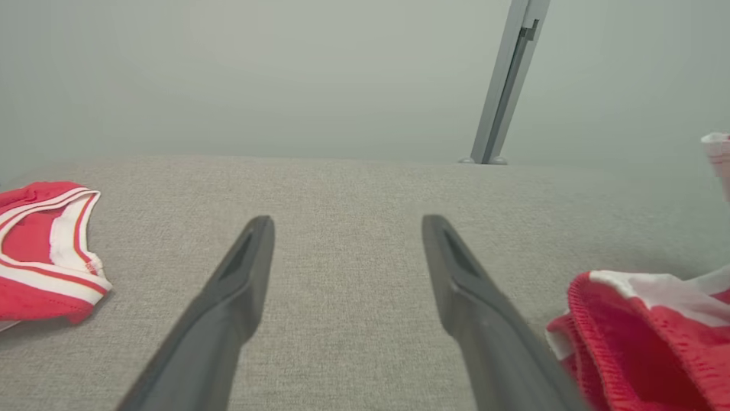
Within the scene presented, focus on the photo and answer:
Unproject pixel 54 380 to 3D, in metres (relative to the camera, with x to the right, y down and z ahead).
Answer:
(-0.160, 0.090, 0.185)

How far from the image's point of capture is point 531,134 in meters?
0.770

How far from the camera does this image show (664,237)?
33.6 centimetres

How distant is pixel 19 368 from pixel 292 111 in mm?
565

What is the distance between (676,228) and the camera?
355mm

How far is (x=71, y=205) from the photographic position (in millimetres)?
309

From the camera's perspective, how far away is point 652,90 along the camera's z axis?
2.390 ft

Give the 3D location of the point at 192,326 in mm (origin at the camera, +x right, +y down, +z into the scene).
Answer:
(-33, 23, 70)

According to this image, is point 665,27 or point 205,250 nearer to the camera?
point 205,250

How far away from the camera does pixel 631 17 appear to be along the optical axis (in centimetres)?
65.1

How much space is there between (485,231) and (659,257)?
14.4cm

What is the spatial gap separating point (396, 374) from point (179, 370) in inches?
6.37

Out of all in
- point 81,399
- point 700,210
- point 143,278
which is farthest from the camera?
point 700,210

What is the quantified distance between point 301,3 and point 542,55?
0.438 meters

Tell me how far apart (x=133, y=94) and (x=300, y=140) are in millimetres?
302

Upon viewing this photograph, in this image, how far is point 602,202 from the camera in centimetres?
38.7

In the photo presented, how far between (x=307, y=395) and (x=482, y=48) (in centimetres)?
64.2

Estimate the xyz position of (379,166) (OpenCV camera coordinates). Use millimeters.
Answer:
(17, -44, 428)

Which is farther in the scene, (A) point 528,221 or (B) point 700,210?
(B) point 700,210

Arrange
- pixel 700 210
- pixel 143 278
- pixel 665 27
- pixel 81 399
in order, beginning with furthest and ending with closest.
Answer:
pixel 665 27 → pixel 700 210 → pixel 143 278 → pixel 81 399

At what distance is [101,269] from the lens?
0.823 ft

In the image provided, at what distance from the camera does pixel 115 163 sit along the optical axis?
39.7 cm
